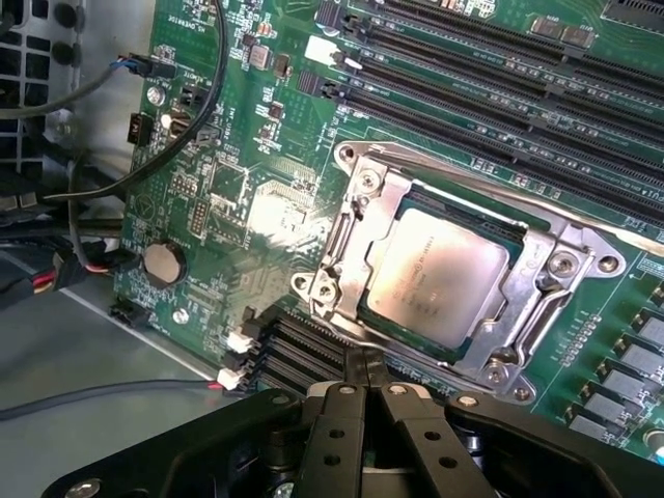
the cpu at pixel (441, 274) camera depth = 14.2 cm
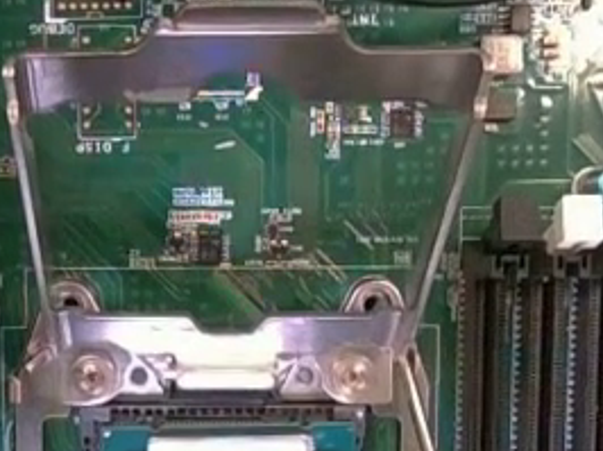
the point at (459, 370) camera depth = 16.8 cm
